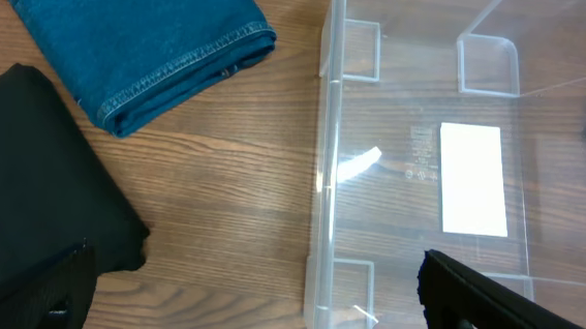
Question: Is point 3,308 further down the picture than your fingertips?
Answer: Yes.

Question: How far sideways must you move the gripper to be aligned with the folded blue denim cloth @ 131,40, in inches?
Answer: 4.9 inches to the left.

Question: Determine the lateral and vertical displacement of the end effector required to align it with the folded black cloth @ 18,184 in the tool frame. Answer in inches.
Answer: Go 8.8 inches to the left and 3.9 inches down.

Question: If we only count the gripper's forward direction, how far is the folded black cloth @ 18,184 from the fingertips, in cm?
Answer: Roughly 19.3 centimeters.

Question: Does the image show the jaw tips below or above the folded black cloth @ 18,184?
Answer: In the image, the jaw tips are below the folded black cloth @ 18,184.

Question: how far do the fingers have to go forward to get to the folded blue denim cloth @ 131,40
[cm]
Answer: Close to 27.3 centimeters.

